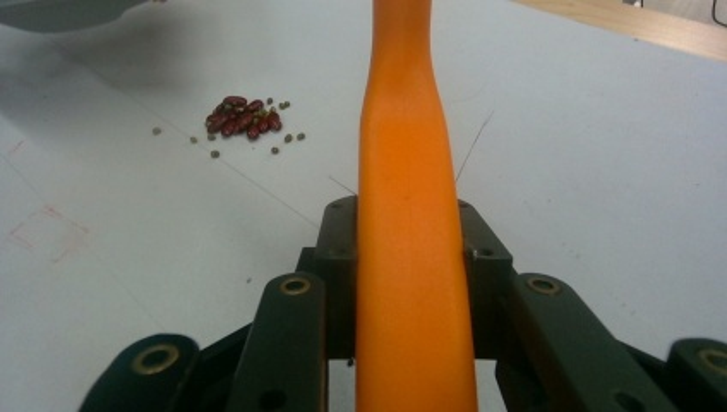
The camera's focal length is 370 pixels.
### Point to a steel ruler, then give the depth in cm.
This image doesn't seem to have a steel ruler in it.

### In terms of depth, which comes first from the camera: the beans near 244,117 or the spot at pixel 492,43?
The beans near 244,117

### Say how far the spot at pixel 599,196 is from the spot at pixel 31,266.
32.9 cm

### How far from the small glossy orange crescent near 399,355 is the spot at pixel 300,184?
I don't see the small glossy orange crescent anywhere in the frame.

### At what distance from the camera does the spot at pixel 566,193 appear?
22.3 cm

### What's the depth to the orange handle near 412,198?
8.8 cm

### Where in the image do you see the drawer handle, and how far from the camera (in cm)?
There isn't a drawer handle in this view.

